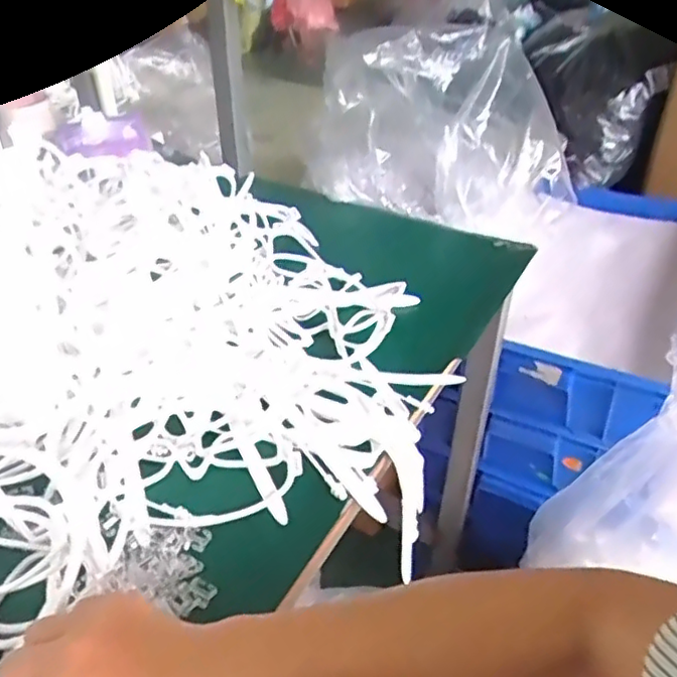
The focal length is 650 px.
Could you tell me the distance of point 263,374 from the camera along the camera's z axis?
606 millimetres

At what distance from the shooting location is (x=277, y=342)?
64.3cm

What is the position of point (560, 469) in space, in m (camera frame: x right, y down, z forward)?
(0.359, 0.212, 1.050)

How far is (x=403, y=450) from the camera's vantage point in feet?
1.874

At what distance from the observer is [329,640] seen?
0.341 metres

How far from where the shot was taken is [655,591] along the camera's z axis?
0.337m

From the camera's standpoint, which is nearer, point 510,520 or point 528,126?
point 528,126

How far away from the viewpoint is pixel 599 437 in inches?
37.53

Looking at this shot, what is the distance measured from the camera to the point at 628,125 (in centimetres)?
153.0

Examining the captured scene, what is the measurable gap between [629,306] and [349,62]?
0.751 metres

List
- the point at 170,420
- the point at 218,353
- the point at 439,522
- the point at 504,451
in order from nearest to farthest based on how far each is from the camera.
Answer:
the point at 170,420 < the point at 218,353 < the point at 504,451 < the point at 439,522

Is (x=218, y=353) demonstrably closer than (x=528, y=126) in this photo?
Yes

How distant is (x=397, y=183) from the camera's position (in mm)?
1026

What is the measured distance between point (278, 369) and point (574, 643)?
1.196ft

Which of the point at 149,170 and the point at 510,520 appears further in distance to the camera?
the point at 510,520

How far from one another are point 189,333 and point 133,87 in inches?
46.02

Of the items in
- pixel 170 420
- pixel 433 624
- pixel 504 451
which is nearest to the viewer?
pixel 433 624

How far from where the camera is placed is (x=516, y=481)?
3.627 feet

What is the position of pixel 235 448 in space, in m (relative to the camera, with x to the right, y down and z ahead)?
(-0.087, 0.093, 0.549)

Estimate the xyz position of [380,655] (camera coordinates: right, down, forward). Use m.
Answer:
(0.022, 0.166, 0.340)

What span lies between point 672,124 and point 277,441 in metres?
1.558

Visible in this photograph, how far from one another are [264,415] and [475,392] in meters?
0.526

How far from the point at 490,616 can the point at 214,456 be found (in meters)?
0.275
